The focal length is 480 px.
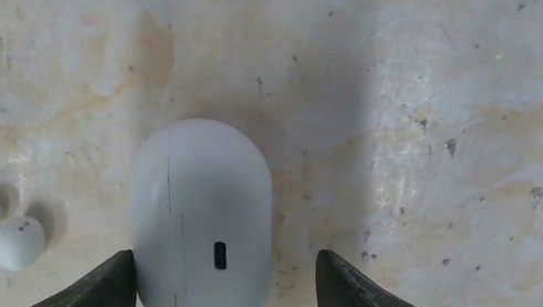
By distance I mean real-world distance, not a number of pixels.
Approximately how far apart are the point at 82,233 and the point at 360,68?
3.93 inches

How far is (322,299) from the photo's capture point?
0.13m

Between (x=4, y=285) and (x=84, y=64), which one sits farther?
(x=4, y=285)

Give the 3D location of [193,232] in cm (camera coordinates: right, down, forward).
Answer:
(-2.1, 2.1, 12.5)

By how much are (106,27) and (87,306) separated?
0.08m

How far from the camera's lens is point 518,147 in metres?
0.14

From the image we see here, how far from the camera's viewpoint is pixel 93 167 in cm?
14.5

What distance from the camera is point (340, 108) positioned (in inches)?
5.44

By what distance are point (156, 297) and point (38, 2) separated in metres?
0.09

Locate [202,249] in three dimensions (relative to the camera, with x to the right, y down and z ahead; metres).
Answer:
(-0.018, 0.026, 0.126)

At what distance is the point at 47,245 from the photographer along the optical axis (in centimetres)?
15.3

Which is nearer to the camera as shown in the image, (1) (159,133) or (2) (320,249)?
(1) (159,133)

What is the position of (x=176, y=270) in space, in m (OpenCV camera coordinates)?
(-0.026, 0.032, 0.127)

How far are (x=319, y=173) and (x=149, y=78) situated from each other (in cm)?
5.6

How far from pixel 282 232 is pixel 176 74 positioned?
57 millimetres

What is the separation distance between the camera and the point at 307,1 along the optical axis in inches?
5.14

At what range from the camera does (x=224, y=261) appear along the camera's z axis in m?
0.13

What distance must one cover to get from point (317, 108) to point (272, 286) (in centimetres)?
6.0

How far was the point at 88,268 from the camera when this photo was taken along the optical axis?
0.15m

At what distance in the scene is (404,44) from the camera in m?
0.13
